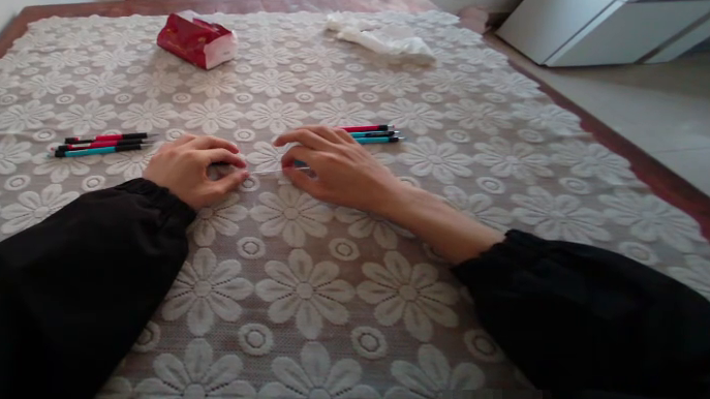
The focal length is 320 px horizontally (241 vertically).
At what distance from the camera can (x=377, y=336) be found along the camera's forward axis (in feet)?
1.11

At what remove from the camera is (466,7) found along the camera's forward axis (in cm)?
198.9

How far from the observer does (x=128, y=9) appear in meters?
0.53

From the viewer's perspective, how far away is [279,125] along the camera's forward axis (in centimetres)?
43.6

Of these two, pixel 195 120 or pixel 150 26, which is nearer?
pixel 195 120

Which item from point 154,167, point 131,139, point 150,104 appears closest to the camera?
point 154,167

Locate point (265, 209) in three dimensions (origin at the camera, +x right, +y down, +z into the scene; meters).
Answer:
(-0.097, 0.017, 0.365)

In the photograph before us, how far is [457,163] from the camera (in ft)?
1.56

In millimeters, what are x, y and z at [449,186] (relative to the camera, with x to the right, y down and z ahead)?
(104, -25, 454)

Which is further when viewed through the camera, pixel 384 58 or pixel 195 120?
pixel 384 58

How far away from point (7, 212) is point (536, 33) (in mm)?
2346

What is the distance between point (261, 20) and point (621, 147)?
635 millimetres

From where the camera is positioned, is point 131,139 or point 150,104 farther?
point 150,104

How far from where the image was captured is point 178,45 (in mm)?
434

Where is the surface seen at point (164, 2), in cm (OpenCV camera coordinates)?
(-42.3, -61.8, 57.8)

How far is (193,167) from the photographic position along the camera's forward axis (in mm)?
297

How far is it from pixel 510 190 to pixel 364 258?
21.4 cm

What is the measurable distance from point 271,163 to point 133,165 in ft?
0.59

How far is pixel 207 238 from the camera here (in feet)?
1.08

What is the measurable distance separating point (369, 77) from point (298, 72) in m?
0.12

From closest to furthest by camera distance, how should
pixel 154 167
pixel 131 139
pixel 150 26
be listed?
1. pixel 154 167
2. pixel 131 139
3. pixel 150 26

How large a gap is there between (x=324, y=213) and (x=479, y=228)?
13.8cm

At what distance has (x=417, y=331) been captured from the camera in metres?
0.35
